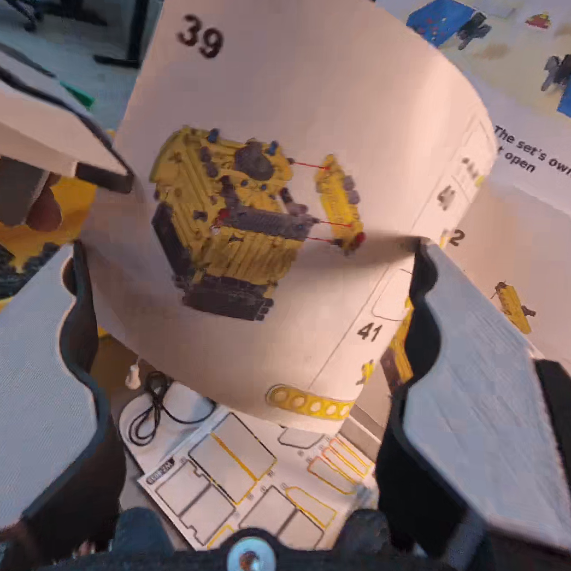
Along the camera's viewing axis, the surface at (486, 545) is 0.062 m out.
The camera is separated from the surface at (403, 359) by 0.222 m.
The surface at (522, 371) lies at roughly 0.087 m from the camera.
